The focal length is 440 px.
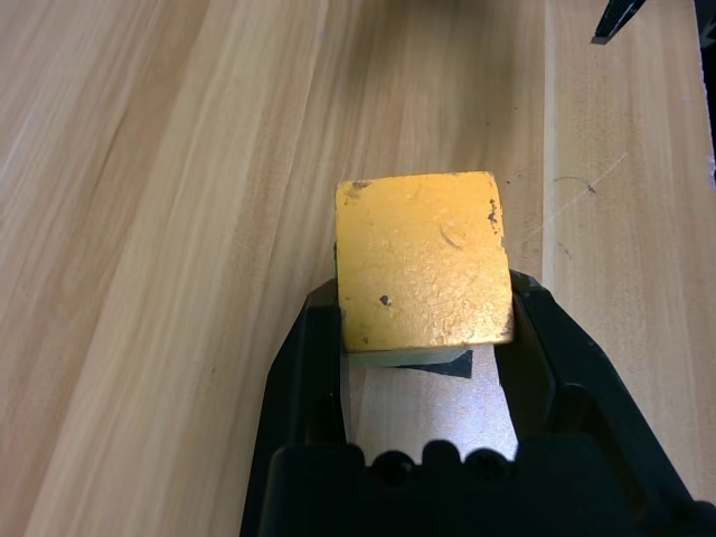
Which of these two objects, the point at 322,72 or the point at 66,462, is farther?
the point at 322,72

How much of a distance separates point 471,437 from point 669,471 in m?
0.143

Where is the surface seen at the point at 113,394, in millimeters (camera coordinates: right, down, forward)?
(-117, 60, 212)

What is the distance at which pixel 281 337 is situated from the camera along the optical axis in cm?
21.8

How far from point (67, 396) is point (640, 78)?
0.355 meters

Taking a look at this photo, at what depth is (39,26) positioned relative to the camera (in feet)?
0.941

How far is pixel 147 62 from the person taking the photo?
27.6cm

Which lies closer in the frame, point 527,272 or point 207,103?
point 527,272

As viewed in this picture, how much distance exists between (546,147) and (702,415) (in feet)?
0.498

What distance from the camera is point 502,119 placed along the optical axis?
253 millimetres

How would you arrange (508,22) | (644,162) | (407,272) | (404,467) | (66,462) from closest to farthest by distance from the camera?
(404,467)
(407,272)
(66,462)
(644,162)
(508,22)

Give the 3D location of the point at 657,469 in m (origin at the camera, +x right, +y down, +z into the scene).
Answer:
(0.044, 0.029, 0.065)

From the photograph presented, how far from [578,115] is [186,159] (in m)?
0.226

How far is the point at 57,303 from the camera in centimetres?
22.8

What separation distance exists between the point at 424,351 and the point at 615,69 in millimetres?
247

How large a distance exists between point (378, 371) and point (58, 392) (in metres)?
0.155

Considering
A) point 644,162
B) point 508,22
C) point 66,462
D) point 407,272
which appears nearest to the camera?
point 407,272

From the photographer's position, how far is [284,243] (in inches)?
9.22

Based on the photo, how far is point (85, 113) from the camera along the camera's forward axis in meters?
0.266

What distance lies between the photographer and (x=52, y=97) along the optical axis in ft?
0.885

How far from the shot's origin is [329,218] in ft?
0.780

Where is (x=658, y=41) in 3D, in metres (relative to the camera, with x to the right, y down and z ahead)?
(0.182, -0.139, 0.266)

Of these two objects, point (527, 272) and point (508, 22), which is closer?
point (527, 272)
